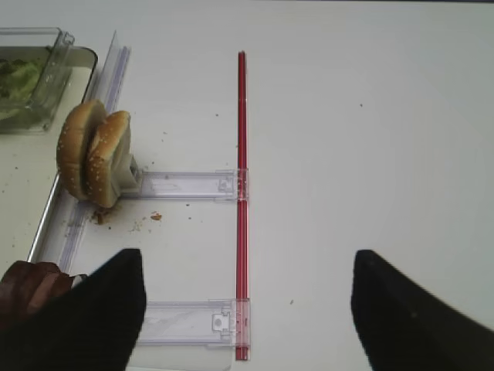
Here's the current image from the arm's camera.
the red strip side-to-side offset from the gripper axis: left 0.004m
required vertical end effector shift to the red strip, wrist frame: down 0.151m
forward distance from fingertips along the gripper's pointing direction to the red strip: 0.177m
